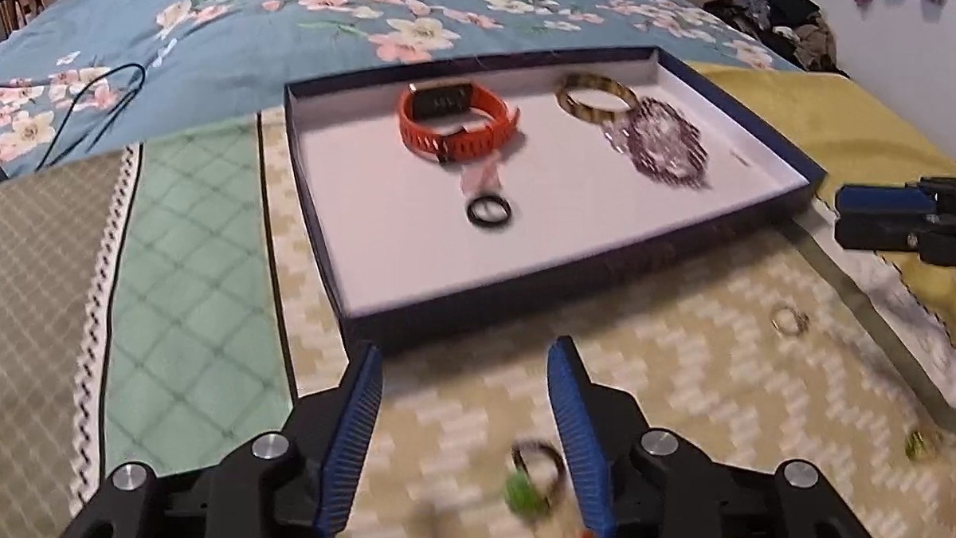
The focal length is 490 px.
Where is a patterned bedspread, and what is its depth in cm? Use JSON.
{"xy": [115, 308], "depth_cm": 18.3}
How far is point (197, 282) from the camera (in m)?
0.201
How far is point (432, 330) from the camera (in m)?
0.181
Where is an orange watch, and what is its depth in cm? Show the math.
Location: (447, 100)
Edge pixels: (399, 127), (518, 117)
Apparent span = √((518 − 399)² + (127 − 117)²) = 119 px
True span ≈ 7.0 cm
Distance = focal length × true span ÷ apparent span = 490 × 7.0 ÷ 119 = 28.8 cm
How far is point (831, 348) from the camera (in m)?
0.189
